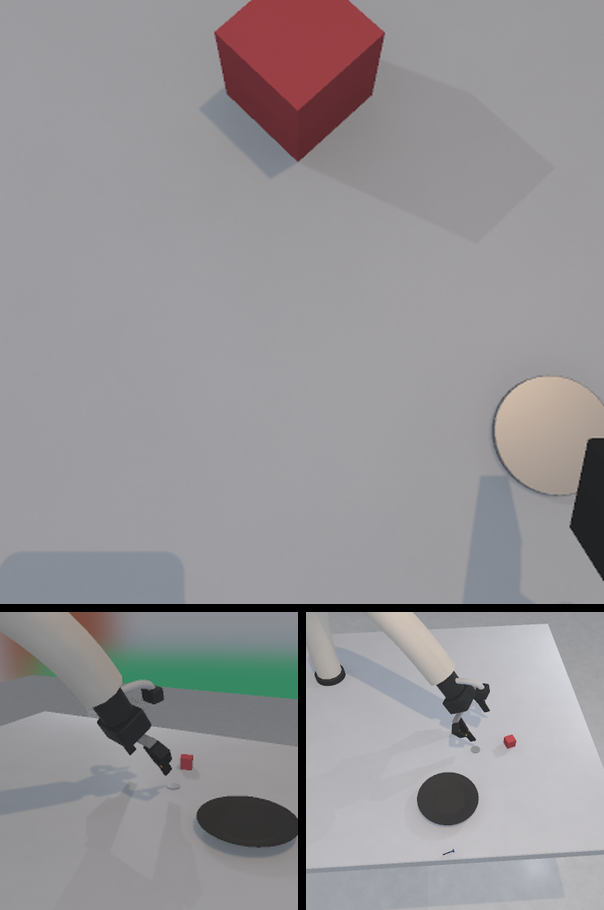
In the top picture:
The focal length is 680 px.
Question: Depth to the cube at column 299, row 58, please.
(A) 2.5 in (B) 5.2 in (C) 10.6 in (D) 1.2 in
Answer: (B) 5.2 in

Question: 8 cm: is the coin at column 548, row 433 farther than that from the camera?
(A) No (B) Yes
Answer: (B) Yes

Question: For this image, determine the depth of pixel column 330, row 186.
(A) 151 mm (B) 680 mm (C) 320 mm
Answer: (A) 151 mm

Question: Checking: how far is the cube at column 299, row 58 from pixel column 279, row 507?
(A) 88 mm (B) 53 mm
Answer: (A) 88 mm

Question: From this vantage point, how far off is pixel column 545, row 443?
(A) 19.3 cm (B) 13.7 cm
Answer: (B) 13.7 cm

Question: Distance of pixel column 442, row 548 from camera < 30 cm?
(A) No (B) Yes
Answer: (B) Yes

